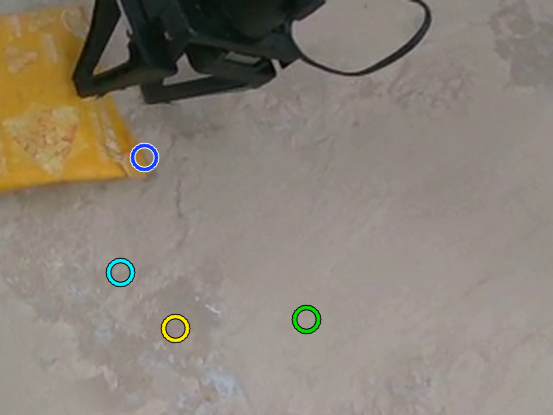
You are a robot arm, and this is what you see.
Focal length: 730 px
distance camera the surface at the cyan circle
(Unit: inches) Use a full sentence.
The depth of the surface at the cyan circle is 16.3 inches.

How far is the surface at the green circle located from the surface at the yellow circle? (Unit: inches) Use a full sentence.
The segment joining the surface at the green circle and the surface at the yellow circle has a length of 3.0 inches.

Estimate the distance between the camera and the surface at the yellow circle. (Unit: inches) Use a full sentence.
Seen from the camera, the surface at the yellow circle lies at a depth of 15.9 inches.

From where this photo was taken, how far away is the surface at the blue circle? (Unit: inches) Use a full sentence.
The distance from the camera to the surface at the blue circle comes out to 17.5 inches.

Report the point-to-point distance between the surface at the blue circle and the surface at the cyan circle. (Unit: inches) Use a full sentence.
The Euclidean distance from the surface at the blue circle to the surface at the cyan circle measures 2.9 inches.

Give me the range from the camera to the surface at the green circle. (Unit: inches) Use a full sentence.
The surface at the green circle appears at a camera distance of 16.7 inches.

